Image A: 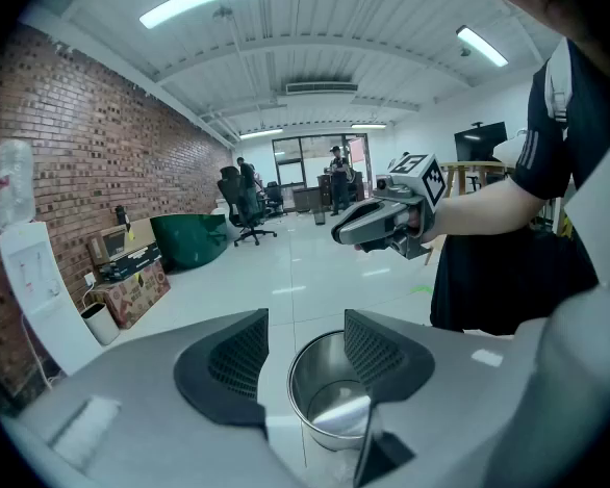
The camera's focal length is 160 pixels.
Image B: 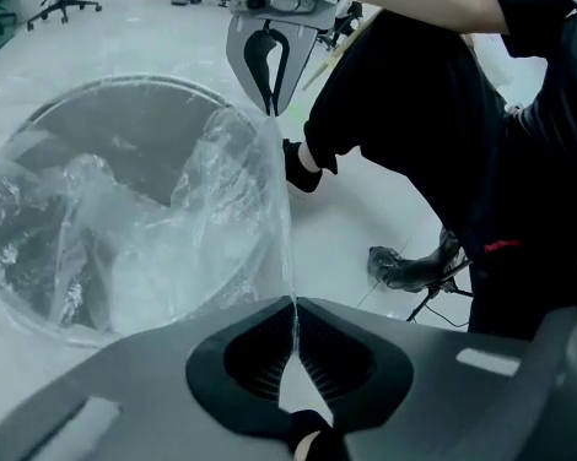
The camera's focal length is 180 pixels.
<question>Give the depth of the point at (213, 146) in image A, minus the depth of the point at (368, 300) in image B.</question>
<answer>253 cm</answer>
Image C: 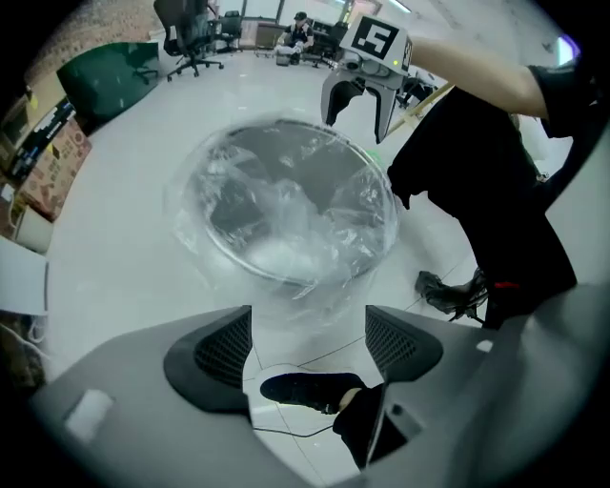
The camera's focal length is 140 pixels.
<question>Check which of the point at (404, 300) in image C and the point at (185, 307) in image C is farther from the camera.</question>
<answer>The point at (404, 300) in image C</answer>
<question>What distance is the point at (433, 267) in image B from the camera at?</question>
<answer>44 cm</answer>
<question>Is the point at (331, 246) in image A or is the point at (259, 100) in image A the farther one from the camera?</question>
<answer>The point at (259, 100) in image A</answer>
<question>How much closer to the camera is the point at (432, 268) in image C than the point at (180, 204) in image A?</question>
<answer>141 cm</answer>
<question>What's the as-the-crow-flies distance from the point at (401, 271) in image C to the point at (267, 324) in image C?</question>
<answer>54 cm</answer>
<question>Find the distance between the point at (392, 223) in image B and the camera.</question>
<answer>73 cm</answer>
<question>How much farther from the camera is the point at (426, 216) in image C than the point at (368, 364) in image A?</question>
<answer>65 cm</answer>
